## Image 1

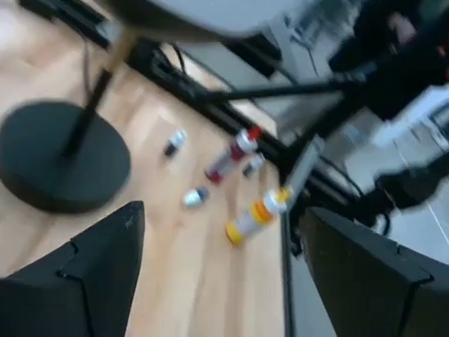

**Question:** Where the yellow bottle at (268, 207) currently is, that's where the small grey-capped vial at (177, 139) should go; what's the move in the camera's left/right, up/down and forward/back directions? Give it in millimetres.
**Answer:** 123 to the right; 94 down; 66 back

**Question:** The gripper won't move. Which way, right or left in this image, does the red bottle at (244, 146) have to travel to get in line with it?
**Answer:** left

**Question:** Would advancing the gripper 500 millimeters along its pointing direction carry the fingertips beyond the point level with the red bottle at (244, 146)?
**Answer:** yes

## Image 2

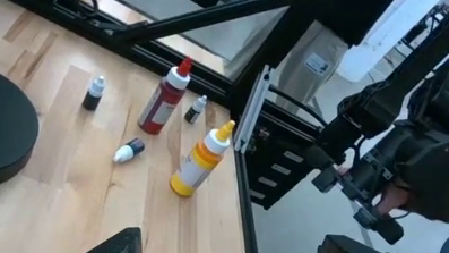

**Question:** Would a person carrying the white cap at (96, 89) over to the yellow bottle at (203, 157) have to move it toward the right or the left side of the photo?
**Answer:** right

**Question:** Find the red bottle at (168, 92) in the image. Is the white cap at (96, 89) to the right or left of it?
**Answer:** left

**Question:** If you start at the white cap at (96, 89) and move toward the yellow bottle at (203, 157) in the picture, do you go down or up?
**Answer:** down

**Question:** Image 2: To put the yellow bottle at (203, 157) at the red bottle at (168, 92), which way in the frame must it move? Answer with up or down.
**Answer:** up

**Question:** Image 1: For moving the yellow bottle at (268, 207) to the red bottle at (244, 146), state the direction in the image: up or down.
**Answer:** up

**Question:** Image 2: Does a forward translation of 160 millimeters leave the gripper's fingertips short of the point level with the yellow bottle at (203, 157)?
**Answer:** yes

